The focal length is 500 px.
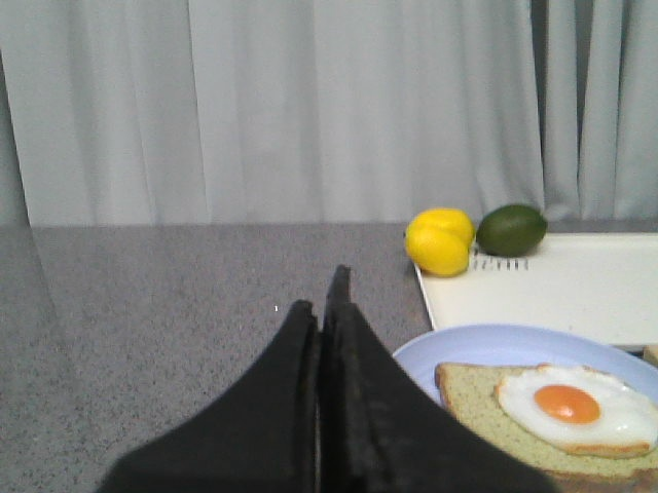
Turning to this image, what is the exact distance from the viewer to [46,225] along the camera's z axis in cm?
82.6

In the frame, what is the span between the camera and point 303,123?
30.00 inches

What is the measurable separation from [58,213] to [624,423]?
2.650 ft

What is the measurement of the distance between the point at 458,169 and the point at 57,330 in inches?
22.72

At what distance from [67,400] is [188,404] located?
4.02 inches

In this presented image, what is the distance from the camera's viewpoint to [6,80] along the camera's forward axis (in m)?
0.743

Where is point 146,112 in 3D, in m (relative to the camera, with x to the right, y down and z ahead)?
(-0.269, -0.164, 0.744)

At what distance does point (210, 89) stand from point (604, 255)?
0.582 meters

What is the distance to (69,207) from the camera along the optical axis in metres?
0.812

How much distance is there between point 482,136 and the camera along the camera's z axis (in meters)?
0.761

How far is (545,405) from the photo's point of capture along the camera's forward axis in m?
0.343

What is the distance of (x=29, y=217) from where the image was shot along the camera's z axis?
2.691 feet

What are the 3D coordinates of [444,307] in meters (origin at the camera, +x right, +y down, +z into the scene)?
(0.123, 0.090, 0.540)

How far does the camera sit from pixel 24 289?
61.7cm

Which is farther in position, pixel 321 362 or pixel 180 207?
pixel 180 207

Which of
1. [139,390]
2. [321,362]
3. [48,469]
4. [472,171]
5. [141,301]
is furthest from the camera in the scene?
[472,171]

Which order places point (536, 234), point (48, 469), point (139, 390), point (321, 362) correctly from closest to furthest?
point (321, 362)
point (48, 469)
point (139, 390)
point (536, 234)

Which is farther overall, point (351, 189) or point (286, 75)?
point (351, 189)

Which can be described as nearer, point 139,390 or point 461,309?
point 139,390

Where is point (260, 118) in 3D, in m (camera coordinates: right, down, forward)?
(-0.103, -0.157, 0.752)

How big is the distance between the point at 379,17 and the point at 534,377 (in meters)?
0.526

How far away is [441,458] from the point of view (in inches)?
2.39

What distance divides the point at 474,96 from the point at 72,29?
581mm
